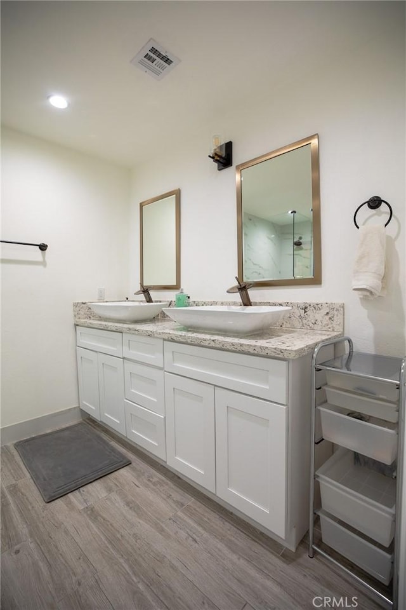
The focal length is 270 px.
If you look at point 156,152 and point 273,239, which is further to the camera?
point 156,152

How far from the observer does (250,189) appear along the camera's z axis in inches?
68.9

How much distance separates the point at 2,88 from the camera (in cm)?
161

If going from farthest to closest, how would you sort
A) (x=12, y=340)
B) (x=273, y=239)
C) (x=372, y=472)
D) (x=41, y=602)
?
(x=12, y=340) → (x=273, y=239) → (x=372, y=472) → (x=41, y=602)

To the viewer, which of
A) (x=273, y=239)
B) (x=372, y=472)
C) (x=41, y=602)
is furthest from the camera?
(x=273, y=239)

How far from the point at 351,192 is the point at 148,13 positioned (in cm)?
122

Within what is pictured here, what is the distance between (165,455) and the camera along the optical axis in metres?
1.55

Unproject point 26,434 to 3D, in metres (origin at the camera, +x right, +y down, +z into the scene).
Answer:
(-1.37, 1.01, 2.10)

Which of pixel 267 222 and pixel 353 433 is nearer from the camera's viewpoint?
pixel 353 433

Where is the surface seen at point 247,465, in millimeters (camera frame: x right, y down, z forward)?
(194, 695, 1169)

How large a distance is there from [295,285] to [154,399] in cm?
106

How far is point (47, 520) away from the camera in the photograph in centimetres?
133

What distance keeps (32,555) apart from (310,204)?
2.12 metres

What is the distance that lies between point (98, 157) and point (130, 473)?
2.58m

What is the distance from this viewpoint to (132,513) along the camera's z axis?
135cm

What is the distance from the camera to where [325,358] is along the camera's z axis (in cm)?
126

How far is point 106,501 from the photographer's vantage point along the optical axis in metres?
1.44

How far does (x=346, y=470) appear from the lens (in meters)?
1.20

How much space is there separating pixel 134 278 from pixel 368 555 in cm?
247

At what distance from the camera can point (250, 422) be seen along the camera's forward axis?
1147 millimetres

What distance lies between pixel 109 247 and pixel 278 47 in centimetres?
194

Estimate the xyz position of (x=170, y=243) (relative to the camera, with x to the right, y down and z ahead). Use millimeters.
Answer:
(-274, -530, 2309)
